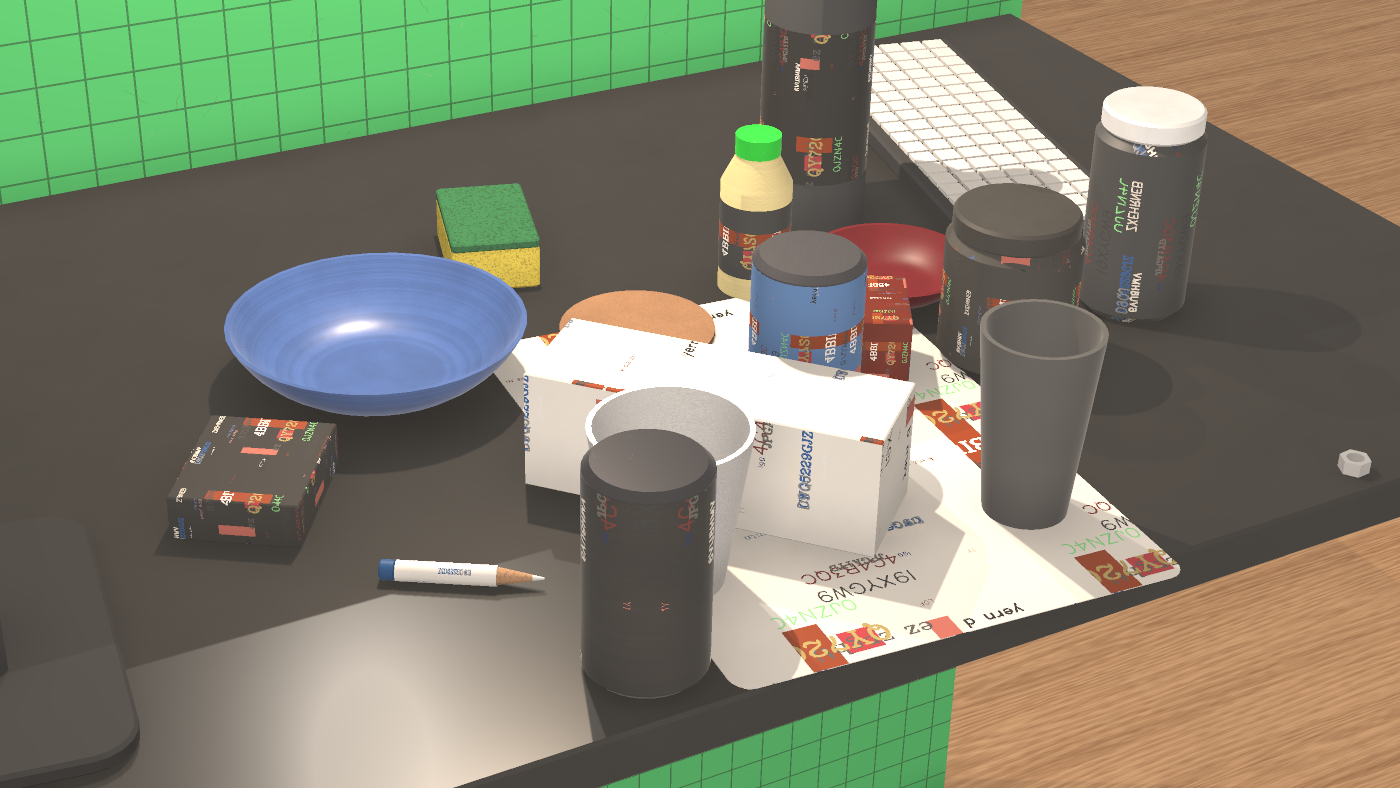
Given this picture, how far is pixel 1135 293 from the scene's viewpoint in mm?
1475

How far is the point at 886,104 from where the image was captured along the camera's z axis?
1762 mm

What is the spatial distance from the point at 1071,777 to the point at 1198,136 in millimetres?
1164

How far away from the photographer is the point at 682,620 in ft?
3.649

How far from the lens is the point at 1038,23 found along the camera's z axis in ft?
14.441

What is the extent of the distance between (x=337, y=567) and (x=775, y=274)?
11.44 inches

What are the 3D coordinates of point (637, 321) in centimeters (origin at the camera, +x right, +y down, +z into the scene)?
(-4.0, -4.7, 146.9)

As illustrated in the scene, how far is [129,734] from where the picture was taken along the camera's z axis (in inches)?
42.75

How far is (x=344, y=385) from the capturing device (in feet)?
4.555

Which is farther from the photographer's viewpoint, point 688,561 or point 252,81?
point 252,81

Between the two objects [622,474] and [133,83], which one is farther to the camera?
[133,83]

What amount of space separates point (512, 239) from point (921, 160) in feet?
1.113

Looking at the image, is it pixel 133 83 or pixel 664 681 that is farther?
pixel 133 83

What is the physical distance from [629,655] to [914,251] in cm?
51.9

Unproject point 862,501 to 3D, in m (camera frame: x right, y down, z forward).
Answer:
(0.088, 0.058, 1.232)

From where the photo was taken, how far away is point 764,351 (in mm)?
1303

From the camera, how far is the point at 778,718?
116.0 cm
